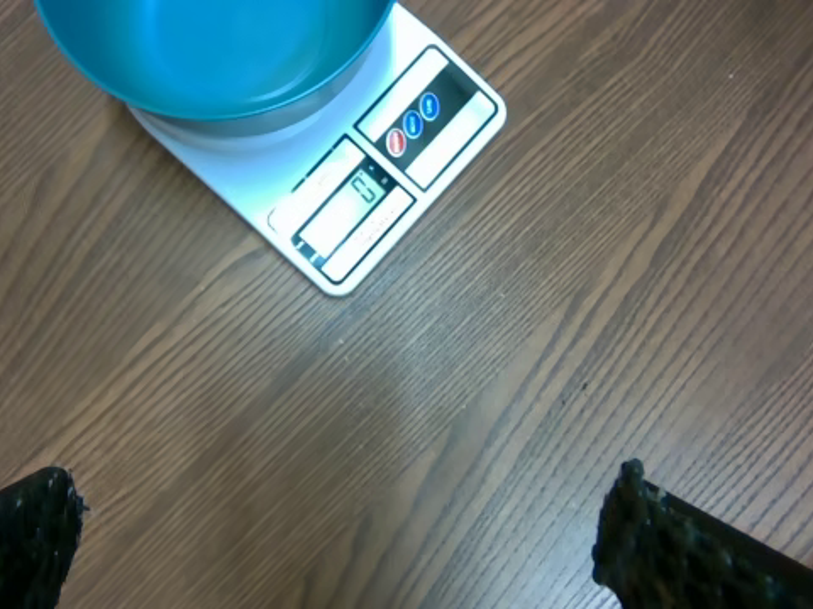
Of the white scale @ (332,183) and the blue bowl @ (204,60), the fingertips are closer to the white scale.
